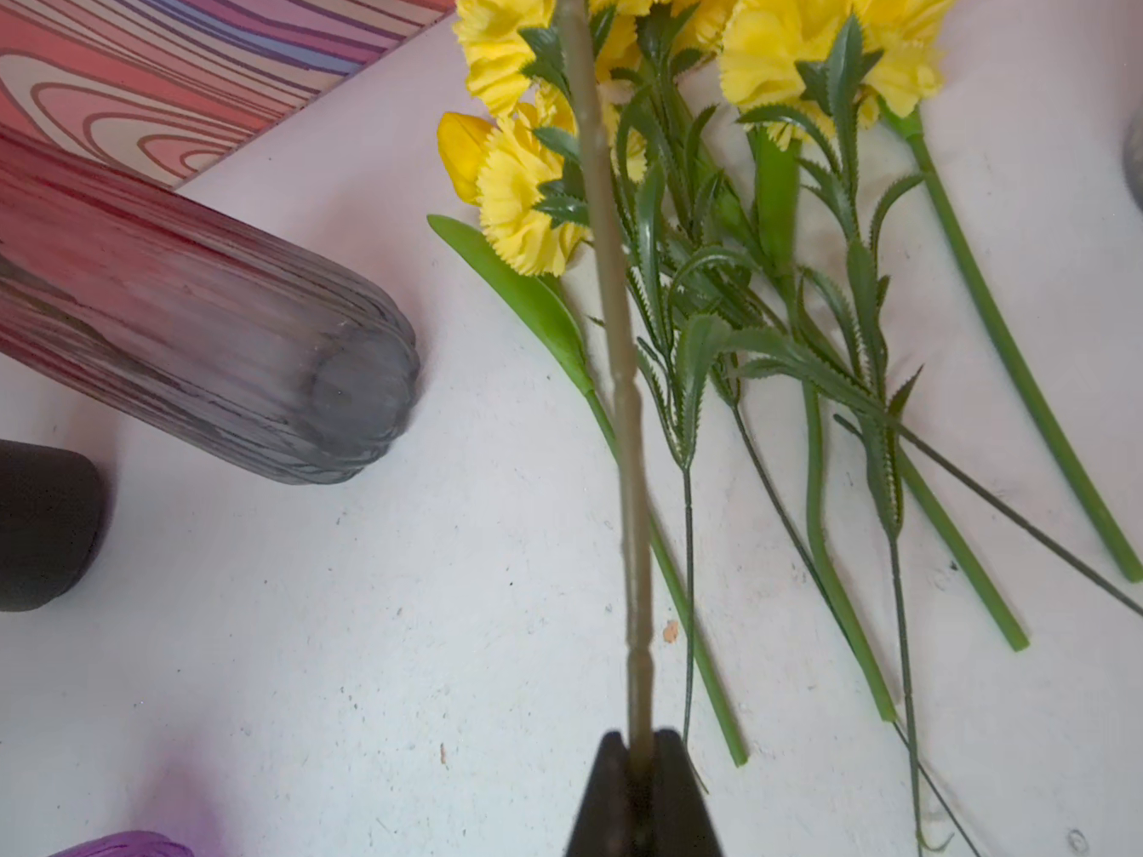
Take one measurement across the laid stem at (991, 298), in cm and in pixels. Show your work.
True size ≈ 17.0 cm
Endpoints: (902, 118), (1131, 581)
Apparent size = sqrt((1131 - 902)^2 + (581 - 118)^2) = 517 px
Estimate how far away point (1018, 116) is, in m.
0.22
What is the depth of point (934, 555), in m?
0.19
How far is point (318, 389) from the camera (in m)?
0.25
